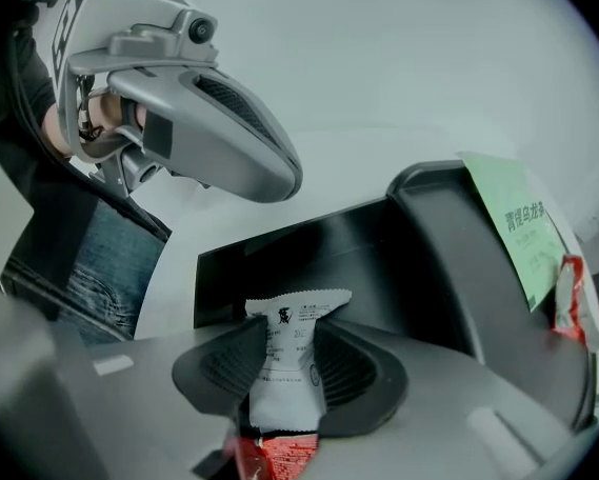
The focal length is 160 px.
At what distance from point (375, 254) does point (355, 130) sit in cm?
27.5

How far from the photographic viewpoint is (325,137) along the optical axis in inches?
10.28

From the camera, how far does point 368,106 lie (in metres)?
0.23

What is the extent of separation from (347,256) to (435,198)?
7.2 cm

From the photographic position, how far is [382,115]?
0.24 meters

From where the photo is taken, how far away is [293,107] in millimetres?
252

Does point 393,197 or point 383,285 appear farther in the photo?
point 383,285

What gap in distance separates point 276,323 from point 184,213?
21.7 centimetres

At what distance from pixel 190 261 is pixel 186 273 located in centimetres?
1.4

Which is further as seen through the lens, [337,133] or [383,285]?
[337,133]

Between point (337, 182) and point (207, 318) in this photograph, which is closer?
point (207, 318)

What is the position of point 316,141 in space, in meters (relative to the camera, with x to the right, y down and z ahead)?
(0.031, -0.176, 0.257)

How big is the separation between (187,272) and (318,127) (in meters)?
0.34

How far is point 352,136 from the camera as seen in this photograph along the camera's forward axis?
253mm

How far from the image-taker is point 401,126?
0.26m

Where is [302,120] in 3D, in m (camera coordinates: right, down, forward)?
(0.007, -0.238, 0.273)

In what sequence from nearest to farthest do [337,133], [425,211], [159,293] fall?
[425,211], [159,293], [337,133]

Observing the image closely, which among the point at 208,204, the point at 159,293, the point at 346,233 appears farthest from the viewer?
the point at 208,204

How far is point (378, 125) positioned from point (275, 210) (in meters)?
0.28

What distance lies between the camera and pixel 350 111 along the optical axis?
248 millimetres

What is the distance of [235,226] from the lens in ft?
0.58

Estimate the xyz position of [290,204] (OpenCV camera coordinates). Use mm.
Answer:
(-11, -41, 181)

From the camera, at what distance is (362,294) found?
107 millimetres
